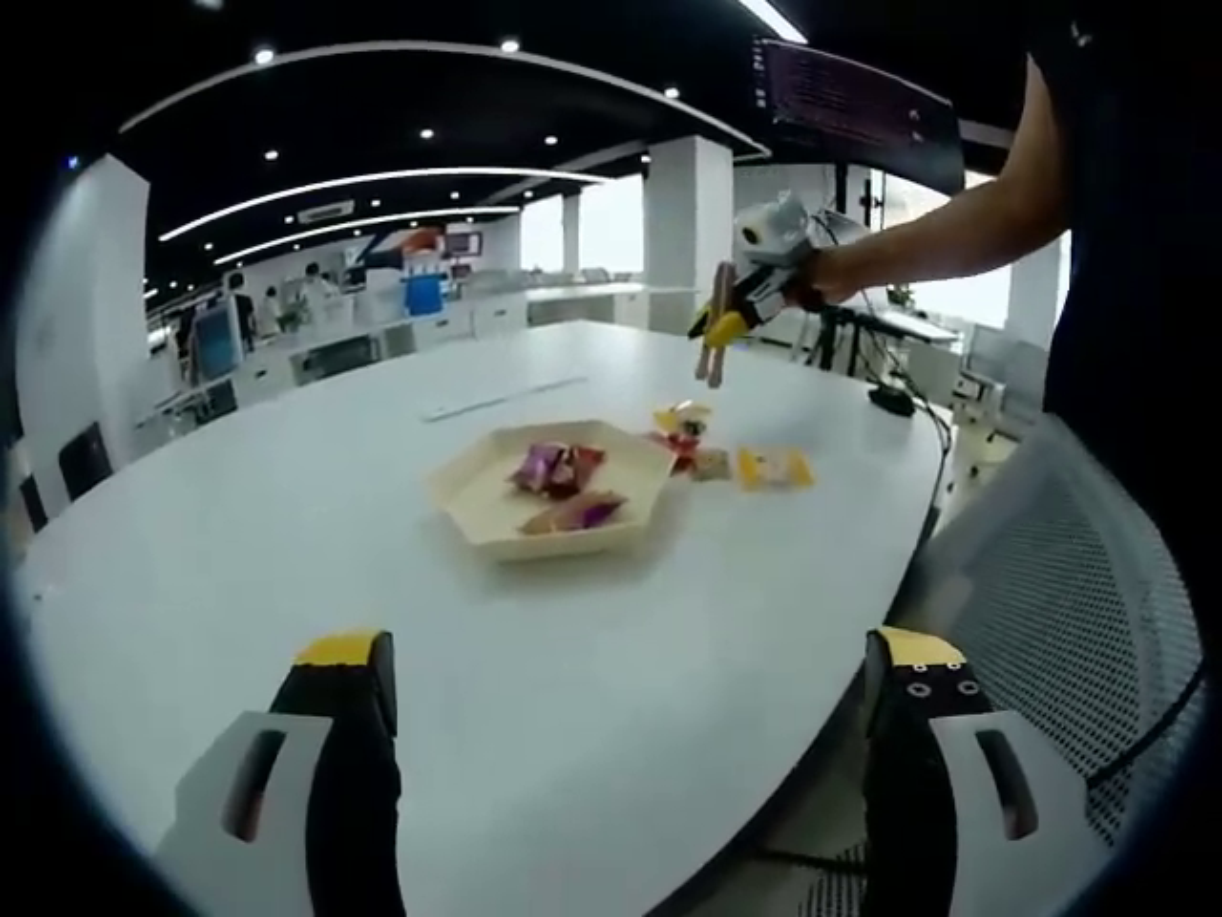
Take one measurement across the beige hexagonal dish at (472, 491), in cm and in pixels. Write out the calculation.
Real size ≈ 21.0 cm
Opposite edges: (436, 501), (668, 478)
Apparent size = sqrt((668 - 436)^2 + (501 - 478)^2) = 233 px
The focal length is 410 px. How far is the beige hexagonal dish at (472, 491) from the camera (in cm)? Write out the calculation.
Distance from the camera = focal length * real size / apparent size = 410 * 21.0 / 233 = 37.0 cm
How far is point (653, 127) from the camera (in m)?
3.40
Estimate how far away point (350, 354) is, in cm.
254.5
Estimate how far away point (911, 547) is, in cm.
28.9
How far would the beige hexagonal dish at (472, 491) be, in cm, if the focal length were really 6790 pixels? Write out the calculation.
Distance from the camera = focal length * real size / apparent size = 6790 * 21.0 / 233 = 612.0 cm
